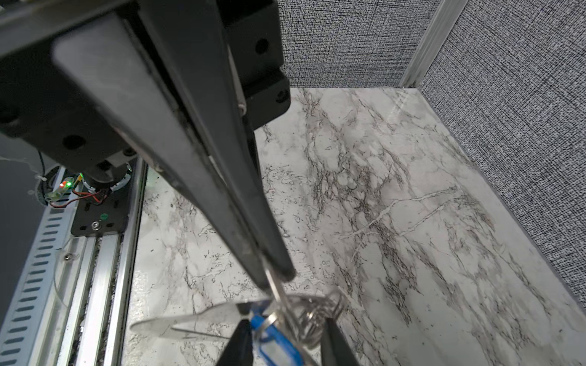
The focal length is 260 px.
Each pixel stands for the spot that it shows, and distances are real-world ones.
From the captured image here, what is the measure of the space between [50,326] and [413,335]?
479 millimetres

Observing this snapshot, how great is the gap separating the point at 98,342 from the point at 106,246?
0.122 metres

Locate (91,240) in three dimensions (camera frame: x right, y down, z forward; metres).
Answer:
(-0.300, 0.080, 0.373)

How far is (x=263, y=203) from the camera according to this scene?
6.5 cm

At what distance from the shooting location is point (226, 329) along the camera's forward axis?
33.6 centimetres

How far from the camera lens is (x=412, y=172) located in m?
0.561

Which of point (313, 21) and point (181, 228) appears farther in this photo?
point (313, 21)

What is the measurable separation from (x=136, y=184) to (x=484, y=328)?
0.597m

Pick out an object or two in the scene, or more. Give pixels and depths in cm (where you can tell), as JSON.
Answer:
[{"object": "silvery key", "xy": [276, 291]}, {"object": "blue tag", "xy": [276, 349], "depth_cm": 7.7}, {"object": "keyring", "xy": [314, 316]}, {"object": "table", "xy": [409, 244], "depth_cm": 45.6}]

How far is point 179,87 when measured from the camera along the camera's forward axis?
0.224 feet

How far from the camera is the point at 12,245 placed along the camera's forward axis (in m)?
0.351

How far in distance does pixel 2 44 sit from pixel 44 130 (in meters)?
0.026

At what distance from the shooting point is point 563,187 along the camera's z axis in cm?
48.7

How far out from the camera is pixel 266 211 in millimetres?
64

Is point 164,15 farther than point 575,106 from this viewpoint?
No

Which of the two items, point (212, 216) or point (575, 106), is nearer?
point (212, 216)

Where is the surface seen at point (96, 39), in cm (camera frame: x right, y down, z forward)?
(-5.1, -3.5, 6.6)

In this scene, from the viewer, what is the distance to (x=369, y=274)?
16.20 inches
